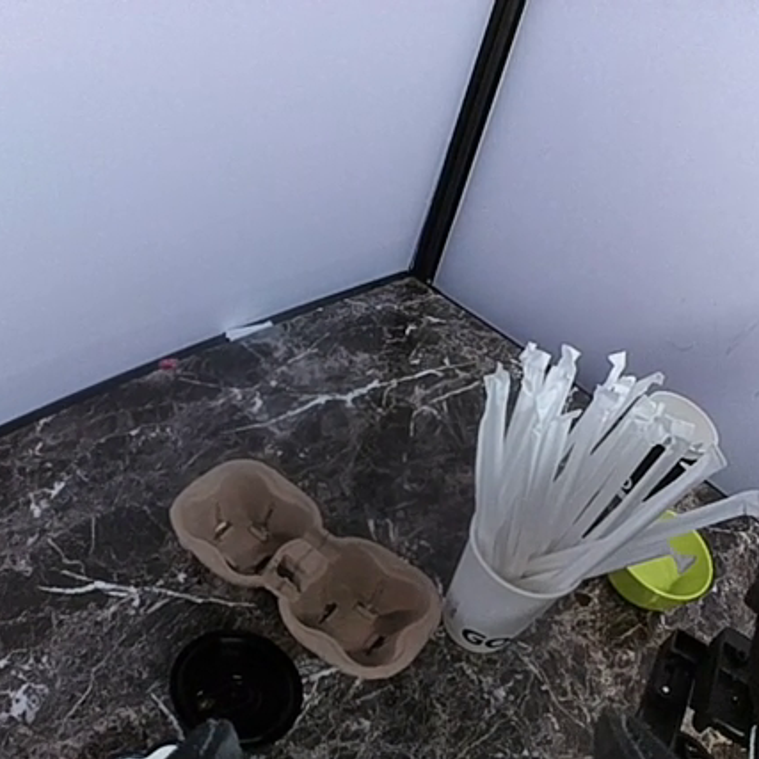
Prompt: To group a napkin with the black lid, which side of the photo, left or right, should it be placed on?
(a) left
(b) right
Response: (a)

Prompt: Sweeping across the picture rightward, which of the black lid or the cup gets touched last?
(a) the cup
(b) the black lid
Response: (a)

Prompt: Would a sideways shift to the camera's left take the gripper away from or toward the cup?
(a) away from
(b) toward
Response: (a)

